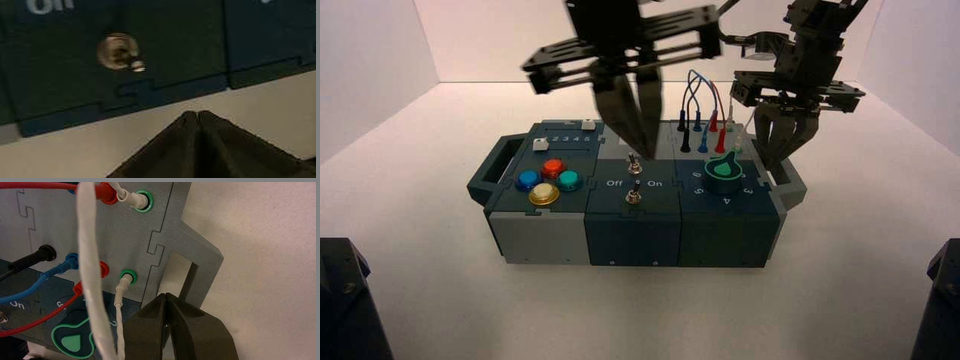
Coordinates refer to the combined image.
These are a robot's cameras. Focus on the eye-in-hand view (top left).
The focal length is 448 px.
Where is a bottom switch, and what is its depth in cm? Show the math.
Pixel: (118, 51)
Endpoints: (97, 52), (139, 52)
Span in the image = 139 - 97 = 42 px
Real span ≈ 1.9 cm
Distance from the camera = focal length * real span / span in the image = 448 * 1.9 / 42 = 20.3 cm
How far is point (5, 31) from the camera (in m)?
0.184
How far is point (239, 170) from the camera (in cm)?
9.7
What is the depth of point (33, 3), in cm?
18.3
